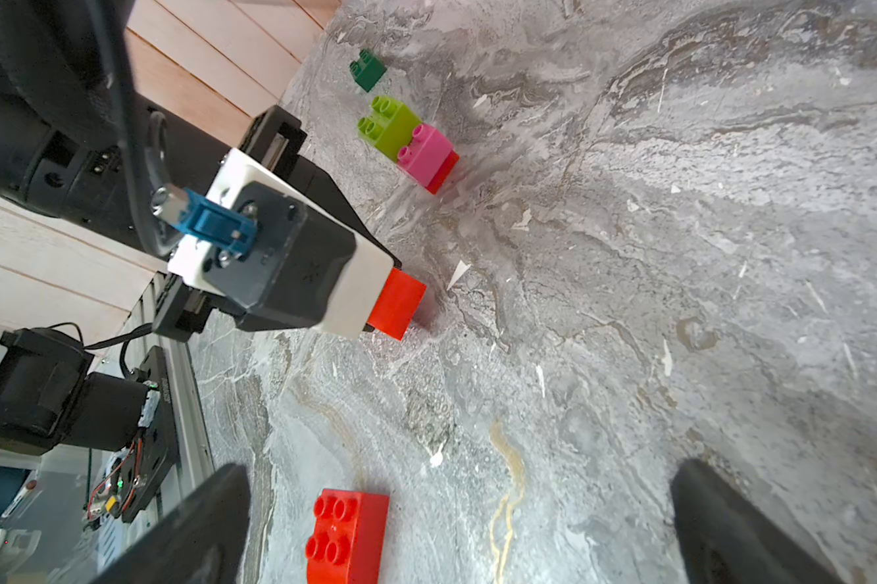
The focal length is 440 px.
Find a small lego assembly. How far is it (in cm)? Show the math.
Position in the image: (351, 514)
Endpoints: (305, 549), (380, 559)
Span in pixels = √((380 - 305)² + (559 - 549)²) = 76 px
Real span ≈ 3.9 cm
Distance from the camera = focal length · real span / span in pixels = 440 · 3.9 / 76 = 22.6 cm
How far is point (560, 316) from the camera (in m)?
0.21
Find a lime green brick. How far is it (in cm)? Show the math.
Position in the image: (386, 128)
Endpoints: (373, 145), (403, 104)
Span in pixels = √((403 - 373)² + (145 - 104)²) = 51 px
Real span ≈ 3.2 cm
Distance from the camera = focal length · real span / span in pixels = 440 · 3.2 / 51 = 27.6 cm
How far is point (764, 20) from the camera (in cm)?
21.0
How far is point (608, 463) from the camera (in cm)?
17.1
